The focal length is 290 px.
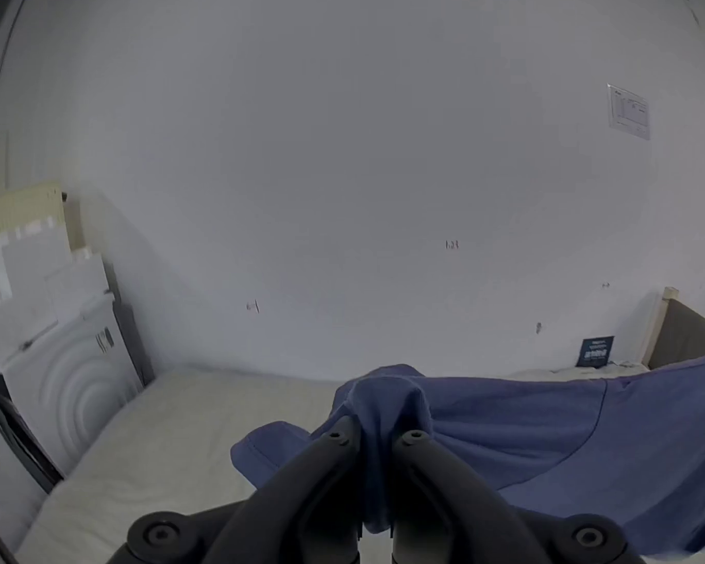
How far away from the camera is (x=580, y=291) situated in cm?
80.5

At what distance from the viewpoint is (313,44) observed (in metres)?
0.67

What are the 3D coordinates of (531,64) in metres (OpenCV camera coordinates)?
(0.513, -0.661, 0.598)

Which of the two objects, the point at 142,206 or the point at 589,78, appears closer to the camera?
the point at 589,78

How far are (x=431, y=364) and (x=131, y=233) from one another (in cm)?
123.5

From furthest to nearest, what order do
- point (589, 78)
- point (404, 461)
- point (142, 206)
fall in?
point (142, 206)
point (589, 78)
point (404, 461)

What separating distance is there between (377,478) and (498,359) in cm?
99.1

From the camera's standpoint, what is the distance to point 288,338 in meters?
0.98

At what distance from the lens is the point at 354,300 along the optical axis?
91.0cm

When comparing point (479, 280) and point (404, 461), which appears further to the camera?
point (479, 280)

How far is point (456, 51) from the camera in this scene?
62.8 centimetres

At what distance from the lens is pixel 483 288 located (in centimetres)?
84.7

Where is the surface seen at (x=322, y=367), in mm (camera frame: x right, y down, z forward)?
(-109, 300, 1002)

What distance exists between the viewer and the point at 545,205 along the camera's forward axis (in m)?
0.74

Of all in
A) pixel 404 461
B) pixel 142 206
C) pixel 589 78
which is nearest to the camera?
pixel 404 461

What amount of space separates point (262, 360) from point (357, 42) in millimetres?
1096

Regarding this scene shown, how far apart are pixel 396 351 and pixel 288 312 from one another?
0.38 meters

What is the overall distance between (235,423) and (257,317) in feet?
1.18

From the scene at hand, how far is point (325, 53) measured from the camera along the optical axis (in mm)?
675

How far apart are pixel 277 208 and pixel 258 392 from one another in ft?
1.99

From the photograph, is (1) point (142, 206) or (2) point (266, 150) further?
(1) point (142, 206)

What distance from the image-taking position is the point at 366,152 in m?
0.77

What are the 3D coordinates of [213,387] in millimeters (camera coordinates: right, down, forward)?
(-502, 371, 930)
